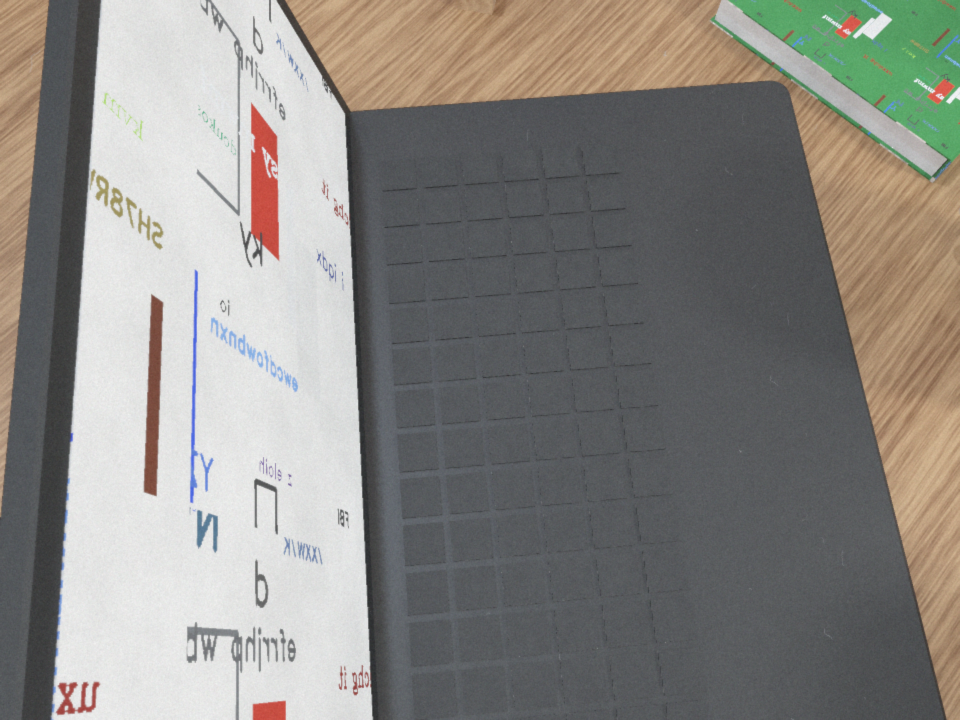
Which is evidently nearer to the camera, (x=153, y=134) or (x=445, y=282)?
(x=153, y=134)

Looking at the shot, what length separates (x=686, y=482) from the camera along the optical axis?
1.193 feet

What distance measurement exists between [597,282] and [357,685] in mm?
196

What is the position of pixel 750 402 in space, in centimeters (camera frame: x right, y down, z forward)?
(11.5, 1.8, 37.5)

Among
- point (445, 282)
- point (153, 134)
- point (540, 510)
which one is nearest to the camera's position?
point (153, 134)

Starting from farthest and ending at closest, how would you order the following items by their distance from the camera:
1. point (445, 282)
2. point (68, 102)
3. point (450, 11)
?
1. point (450, 11)
2. point (445, 282)
3. point (68, 102)

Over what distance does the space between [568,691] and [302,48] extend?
0.278m

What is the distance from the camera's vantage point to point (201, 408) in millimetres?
233

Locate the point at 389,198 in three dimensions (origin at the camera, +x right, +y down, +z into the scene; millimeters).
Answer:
(-42, -75, 407)

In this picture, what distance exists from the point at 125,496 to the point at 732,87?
35.1 centimetres

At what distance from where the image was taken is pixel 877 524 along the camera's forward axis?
0.358 m

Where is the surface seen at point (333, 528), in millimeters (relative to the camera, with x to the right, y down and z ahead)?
(-52, 60, 315)

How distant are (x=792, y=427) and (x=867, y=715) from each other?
11.4cm

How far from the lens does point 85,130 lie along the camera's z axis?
20.1 cm

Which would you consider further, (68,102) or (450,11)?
(450,11)

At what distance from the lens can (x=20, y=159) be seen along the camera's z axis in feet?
1.405

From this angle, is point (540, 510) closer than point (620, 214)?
Yes

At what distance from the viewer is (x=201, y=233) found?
0.816 ft

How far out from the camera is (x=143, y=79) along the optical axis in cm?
23.0

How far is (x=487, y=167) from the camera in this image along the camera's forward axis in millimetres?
413

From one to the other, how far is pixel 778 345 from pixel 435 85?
21.0 cm

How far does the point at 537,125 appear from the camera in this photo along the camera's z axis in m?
0.422

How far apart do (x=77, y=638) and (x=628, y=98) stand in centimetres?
34.8
